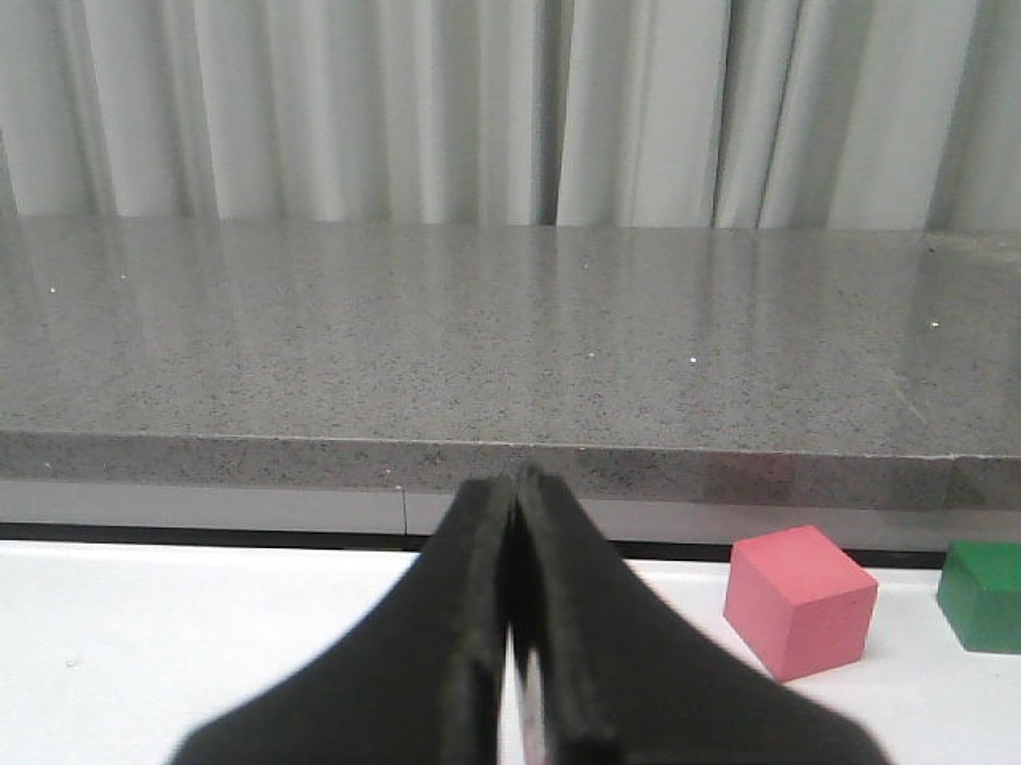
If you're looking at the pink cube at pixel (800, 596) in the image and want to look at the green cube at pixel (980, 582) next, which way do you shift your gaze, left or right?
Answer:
Right.
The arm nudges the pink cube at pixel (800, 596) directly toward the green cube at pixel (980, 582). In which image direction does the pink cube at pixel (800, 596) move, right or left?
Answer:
Right.
